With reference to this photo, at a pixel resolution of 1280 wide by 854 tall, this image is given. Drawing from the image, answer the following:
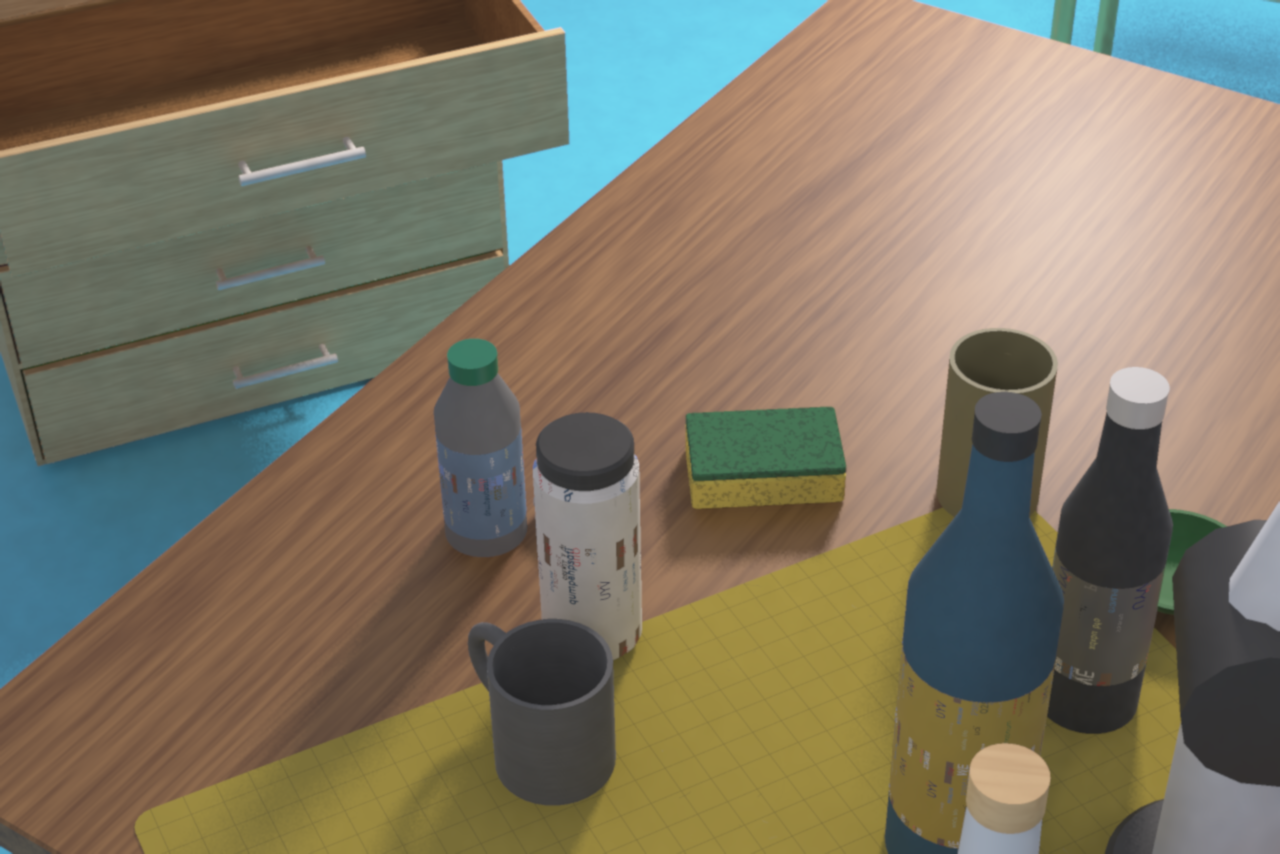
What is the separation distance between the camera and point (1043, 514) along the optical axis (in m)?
1.360

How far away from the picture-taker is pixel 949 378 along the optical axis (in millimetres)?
1311

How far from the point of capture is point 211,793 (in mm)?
1189

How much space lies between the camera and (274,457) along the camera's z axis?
2622mm

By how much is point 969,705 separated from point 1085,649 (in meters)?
0.165

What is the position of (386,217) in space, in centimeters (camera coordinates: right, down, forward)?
(-31.0, -25.6, 259.1)

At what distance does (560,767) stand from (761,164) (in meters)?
0.673

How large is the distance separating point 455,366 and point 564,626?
0.179m

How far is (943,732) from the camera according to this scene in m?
1.052

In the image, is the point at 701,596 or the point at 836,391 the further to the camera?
the point at 836,391

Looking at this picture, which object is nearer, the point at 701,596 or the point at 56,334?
the point at 701,596

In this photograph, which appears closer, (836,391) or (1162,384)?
(1162,384)

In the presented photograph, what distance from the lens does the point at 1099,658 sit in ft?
3.855

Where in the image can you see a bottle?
(1112, 562)

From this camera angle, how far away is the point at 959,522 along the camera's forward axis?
100.5 centimetres

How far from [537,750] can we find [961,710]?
24.4 centimetres

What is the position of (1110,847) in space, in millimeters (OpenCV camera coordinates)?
(246, 220, 1108)

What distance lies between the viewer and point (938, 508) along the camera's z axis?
1366mm
